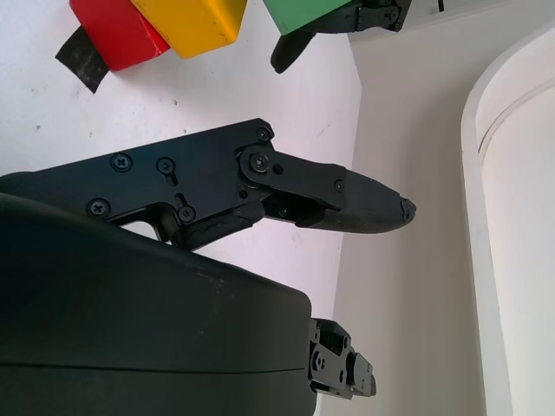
Q1. Which is further into the scene, the spot at (443, 84) or the spot at (96, 117)?
[A] the spot at (443, 84)
[B] the spot at (96, 117)
A1. [A] the spot at (443, 84)

Q2. Give me the range from the camera to the spot at (209, 170).
[A] 21 mm
[B] 42 mm
[C] 83 mm
A2. [C] 83 mm

Q3. Tell me the distance from the viewpoint to the spot at (81, 148).
[A] 154 mm
[B] 226 mm
[C] 105 mm
A3. [B] 226 mm

Q4. Could you work out the distance between the spot at (96, 117) and the spot at (209, 170)?
[A] 196 mm
[B] 372 mm
A4. [A] 196 mm

